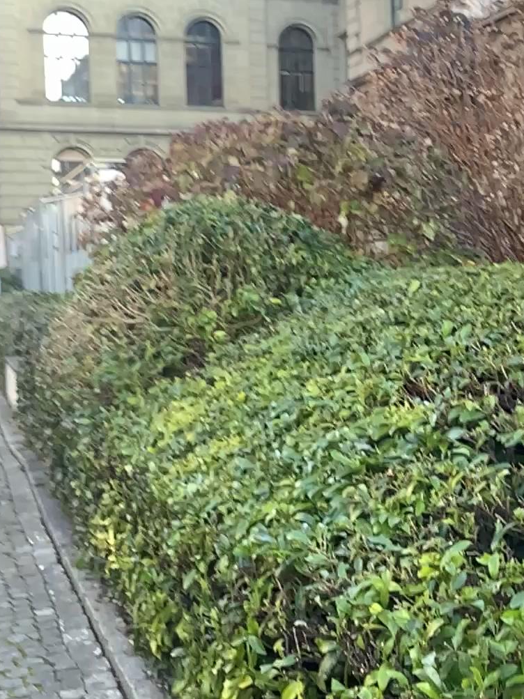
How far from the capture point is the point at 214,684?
3.30m

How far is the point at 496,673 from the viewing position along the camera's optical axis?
210 centimetres

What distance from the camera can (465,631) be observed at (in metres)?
2.21

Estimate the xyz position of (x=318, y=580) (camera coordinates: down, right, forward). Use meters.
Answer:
(0.57, 0.14, 2.74)

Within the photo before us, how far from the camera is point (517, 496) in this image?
8.60ft

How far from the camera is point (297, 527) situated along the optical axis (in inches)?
121

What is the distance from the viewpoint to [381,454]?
325cm

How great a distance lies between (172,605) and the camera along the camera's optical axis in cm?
393

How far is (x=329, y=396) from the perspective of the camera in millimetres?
4031

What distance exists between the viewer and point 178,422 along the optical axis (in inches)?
193
